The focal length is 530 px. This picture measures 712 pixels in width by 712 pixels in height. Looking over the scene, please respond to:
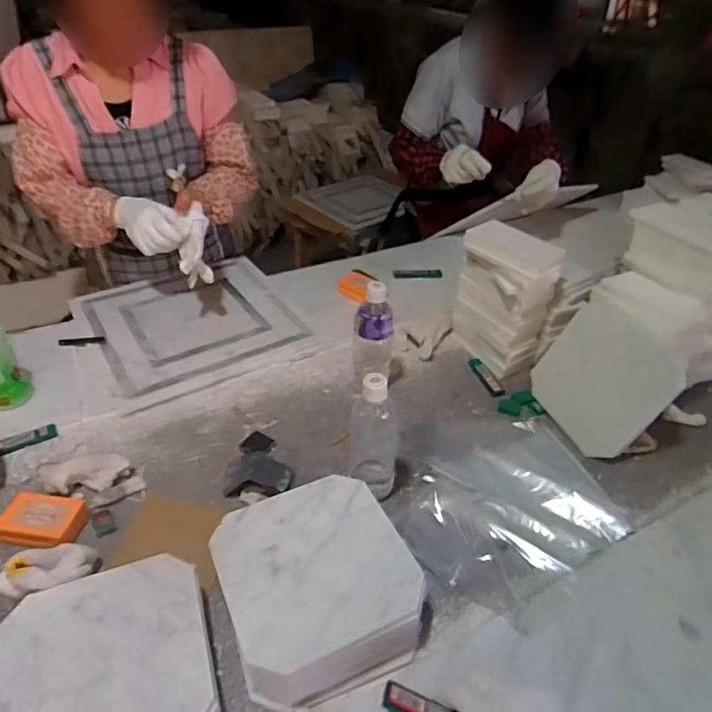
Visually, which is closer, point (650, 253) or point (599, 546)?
point (599, 546)

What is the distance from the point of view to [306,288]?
3.896 feet

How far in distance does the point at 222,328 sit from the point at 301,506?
0.525m

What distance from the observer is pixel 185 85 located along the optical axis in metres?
1.086

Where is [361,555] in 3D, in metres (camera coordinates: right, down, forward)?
(0.006, 0.223, 0.592)

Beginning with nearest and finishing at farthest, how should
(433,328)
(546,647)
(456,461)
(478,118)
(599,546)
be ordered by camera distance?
(546,647)
(599,546)
(456,461)
(433,328)
(478,118)

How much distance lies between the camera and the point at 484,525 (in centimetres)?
72.0

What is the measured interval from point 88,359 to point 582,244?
1.292 meters

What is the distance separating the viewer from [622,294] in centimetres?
84.3

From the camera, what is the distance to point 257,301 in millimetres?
1139

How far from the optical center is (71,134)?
40.96 inches

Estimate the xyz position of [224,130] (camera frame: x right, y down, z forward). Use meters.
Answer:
(-0.285, -0.489, 1.152)

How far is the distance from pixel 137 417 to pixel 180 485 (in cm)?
16.9

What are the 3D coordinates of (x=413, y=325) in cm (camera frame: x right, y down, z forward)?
(11.4, -5.9, 104.6)

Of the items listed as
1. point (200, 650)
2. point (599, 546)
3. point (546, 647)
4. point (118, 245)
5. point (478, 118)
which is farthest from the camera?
point (478, 118)

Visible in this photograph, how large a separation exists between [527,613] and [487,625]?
0.050 metres

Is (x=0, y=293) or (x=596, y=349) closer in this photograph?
(x=596, y=349)

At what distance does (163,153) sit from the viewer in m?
1.087

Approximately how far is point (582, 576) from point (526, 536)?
0.080 metres

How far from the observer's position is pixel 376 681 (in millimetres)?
564

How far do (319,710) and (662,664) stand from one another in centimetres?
37.7

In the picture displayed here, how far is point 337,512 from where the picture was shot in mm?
640

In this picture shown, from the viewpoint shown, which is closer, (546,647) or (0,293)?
(546,647)
